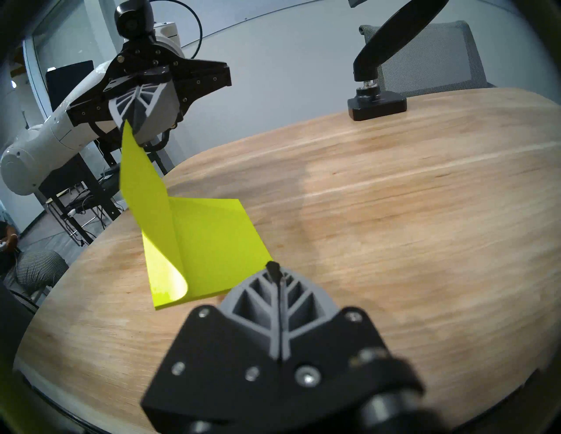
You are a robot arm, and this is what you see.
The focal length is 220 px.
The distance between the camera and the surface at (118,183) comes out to 47.0 in.
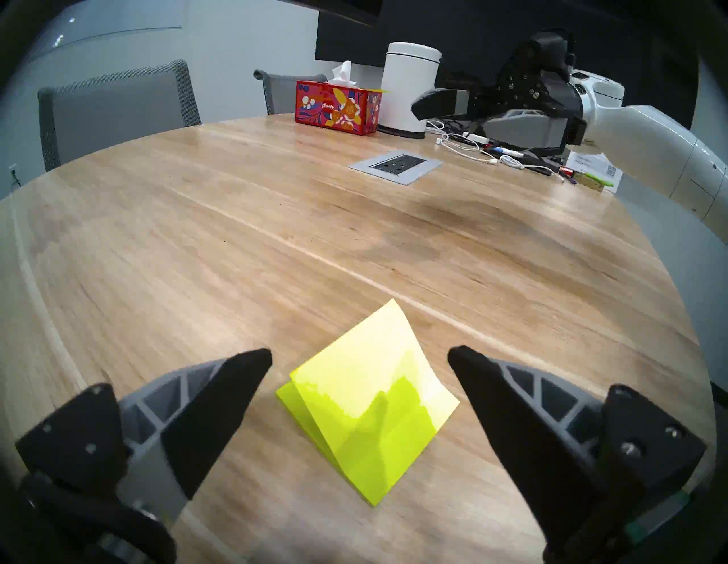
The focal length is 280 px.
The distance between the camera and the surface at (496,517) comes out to 4.5 in.
